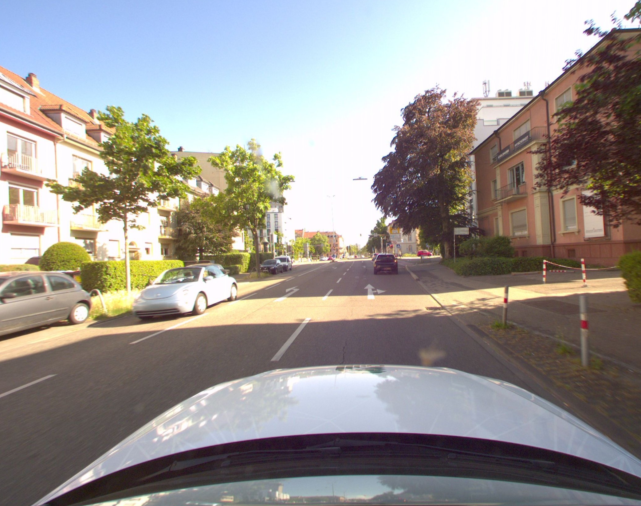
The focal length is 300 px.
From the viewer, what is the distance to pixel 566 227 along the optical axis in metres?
16.7

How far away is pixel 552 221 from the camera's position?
17903 mm

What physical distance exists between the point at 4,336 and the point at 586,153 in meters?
12.4

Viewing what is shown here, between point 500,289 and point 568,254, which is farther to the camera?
point 568,254

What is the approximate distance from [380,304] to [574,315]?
15.9 ft

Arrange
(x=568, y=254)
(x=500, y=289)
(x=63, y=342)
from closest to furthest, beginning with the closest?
(x=63, y=342) < (x=500, y=289) < (x=568, y=254)

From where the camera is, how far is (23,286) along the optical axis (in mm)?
8345

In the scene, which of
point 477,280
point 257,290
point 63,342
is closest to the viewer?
point 63,342

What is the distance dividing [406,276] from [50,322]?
16.3 metres

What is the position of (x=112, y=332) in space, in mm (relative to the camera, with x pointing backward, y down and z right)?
(-7916, 1890, -4948)

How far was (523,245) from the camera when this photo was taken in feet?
66.4

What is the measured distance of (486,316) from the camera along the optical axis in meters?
6.41

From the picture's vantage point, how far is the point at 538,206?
18.3m

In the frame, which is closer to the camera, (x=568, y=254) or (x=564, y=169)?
(x=564, y=169)

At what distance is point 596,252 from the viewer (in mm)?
14459

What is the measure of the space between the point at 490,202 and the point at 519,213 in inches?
226

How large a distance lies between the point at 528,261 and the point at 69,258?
2722cm

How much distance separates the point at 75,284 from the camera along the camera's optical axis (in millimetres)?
9235

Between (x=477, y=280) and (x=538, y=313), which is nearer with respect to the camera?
(x=538, y=313)

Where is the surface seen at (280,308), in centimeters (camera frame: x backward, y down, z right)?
(-903, 162, -113)

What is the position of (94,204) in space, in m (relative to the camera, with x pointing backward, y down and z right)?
(-11.75, -1.72, -7.97)

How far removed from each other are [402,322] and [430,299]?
354 cm

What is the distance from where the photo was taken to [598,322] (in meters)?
5.02
